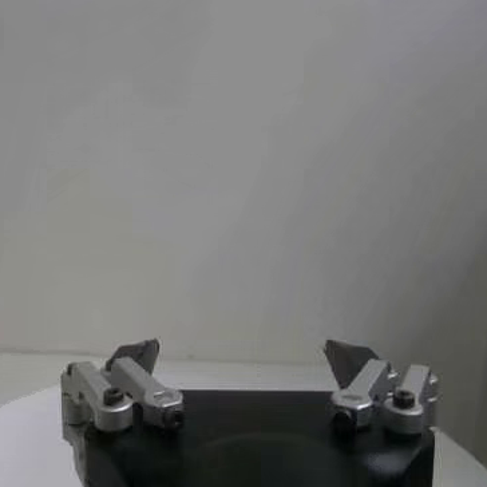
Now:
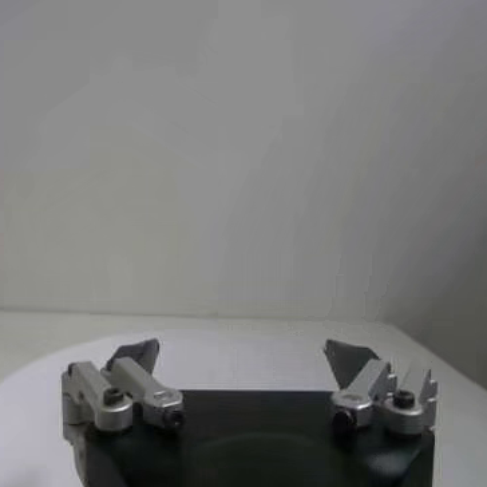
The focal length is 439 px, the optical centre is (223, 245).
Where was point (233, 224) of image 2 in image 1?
[211, 266]
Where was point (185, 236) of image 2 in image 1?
[163, 277]
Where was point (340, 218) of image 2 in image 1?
[317, 263]
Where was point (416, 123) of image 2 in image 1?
[390, 173]
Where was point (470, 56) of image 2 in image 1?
[440, 112]
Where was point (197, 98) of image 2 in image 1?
[178, 144]
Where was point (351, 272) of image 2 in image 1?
[327, 316]
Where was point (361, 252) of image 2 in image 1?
[338, 297]
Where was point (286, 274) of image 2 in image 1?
[263, 318]
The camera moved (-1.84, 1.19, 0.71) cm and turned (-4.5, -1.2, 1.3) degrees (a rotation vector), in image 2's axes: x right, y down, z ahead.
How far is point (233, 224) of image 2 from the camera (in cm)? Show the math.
Same point in image 1: (211, 266)
Lens distortion: small
With the camera's turn undone = (211, 266) rotated by (4.5, 1.2, -1.3) degrees = (220, 232)
Shift in x = 220 - 233 = -13 px
Pixels from centre = 220 - 223 = -3 px
Depth = (focal length × move right - pixels from centre × move ahead) / shift = (439 × (-1.84) - (-3) × 0.71) / (-13) = (-807.76 - (-2.13)) / (-13) = -805.63 / (-13) = 62.0 cm
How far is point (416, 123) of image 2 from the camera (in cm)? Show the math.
Same point in image 1: (390, 173)
Lens distortion: small
With the camera's turn undone = (390, 173) rotated by (4.5, 1.2, -1.3) degrees = (401, 132)
Shift in x = 401 - 416 = -15 px
Pixels from centre = 401 - 223 = 178 px
Depth = (focal length × move right - pixels from centre × move ahead) / shift = (439 × (-1.84) - 178 × 0.71) / (-15) = (-807.76 - 126.38) / (-15) = -934.14 / (-15) = 62.3 cm
